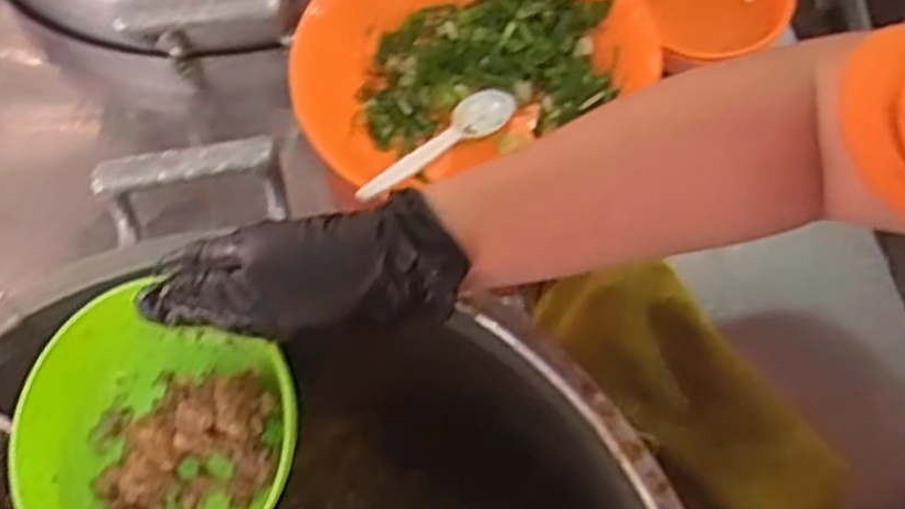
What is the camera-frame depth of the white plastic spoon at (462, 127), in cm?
52.7
